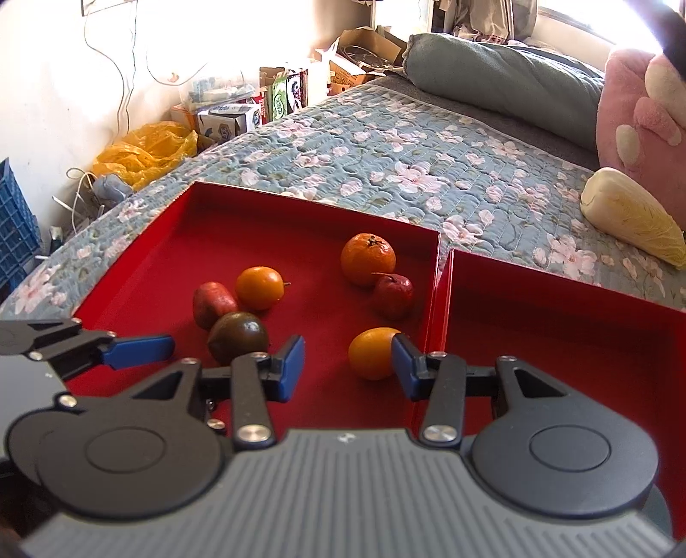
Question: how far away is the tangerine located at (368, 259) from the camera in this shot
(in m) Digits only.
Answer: 0.233

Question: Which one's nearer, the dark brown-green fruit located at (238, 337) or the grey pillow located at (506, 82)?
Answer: dark brown-green fruit

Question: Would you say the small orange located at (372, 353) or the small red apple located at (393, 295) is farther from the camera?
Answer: small red apple

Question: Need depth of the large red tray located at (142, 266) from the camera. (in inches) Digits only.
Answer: 9.4

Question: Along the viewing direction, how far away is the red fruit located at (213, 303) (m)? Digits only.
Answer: 0.194

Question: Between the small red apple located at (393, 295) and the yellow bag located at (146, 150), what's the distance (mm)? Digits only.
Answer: 1112

